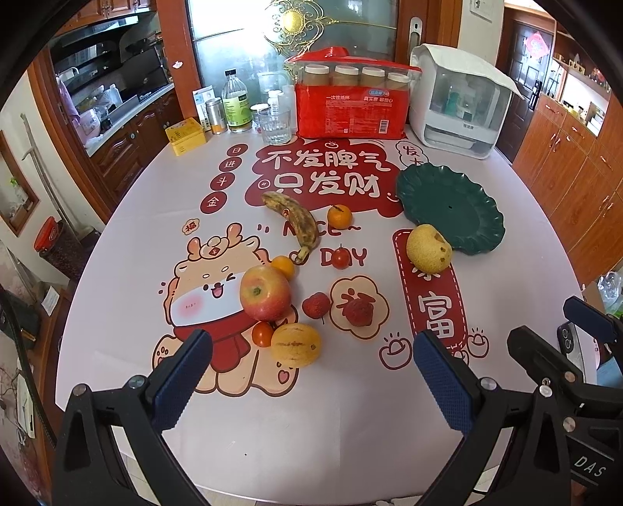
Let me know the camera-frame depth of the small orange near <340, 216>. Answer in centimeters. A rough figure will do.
About 36 cm.
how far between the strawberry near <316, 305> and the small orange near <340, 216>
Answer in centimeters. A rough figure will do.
Just about 15 cm.
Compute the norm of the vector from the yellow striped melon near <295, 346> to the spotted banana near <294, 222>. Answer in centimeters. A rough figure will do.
Approximately 19 cm.
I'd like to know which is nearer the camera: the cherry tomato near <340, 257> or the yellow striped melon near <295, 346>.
The closer one is the yellow striped melon.
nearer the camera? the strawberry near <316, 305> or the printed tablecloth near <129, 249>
The strawberry is closer to the camera.
